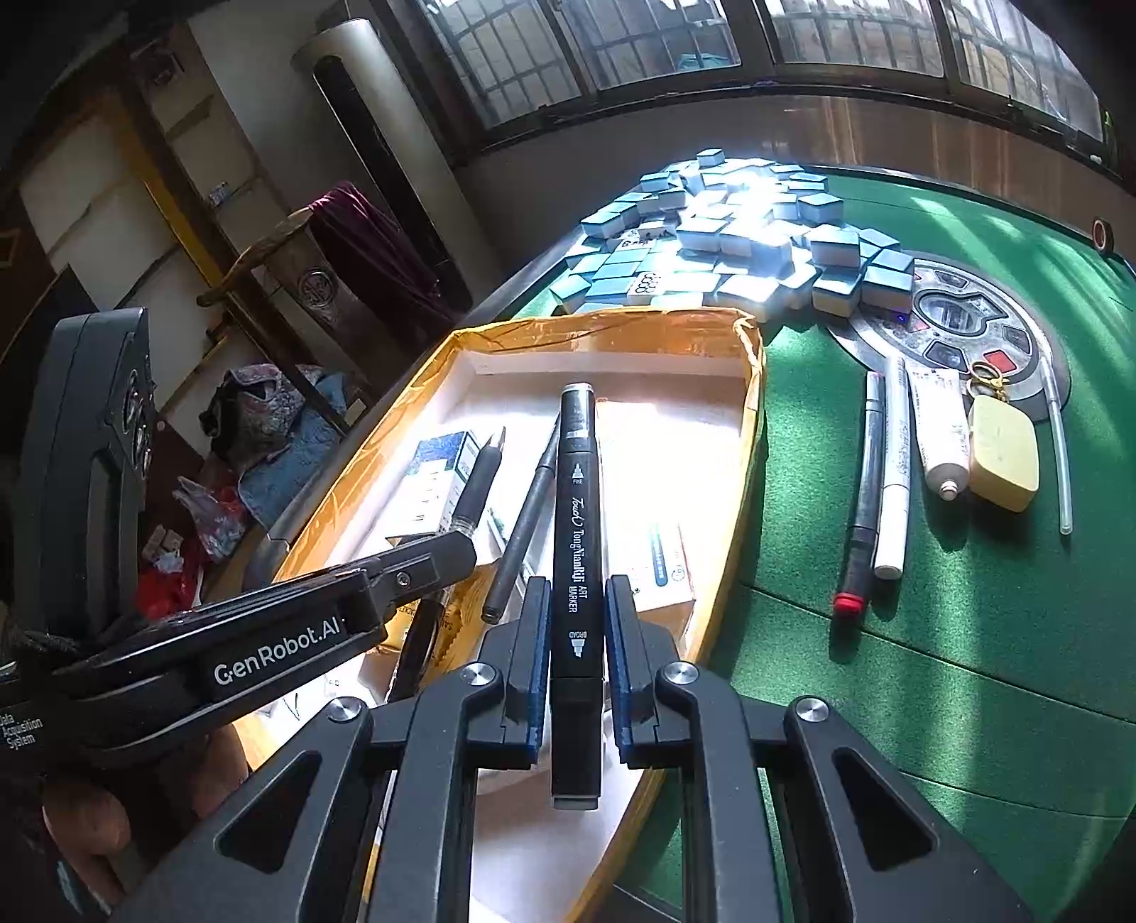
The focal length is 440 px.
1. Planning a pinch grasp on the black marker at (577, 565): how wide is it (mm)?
13 millimeters
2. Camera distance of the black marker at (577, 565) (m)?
0.118 meters
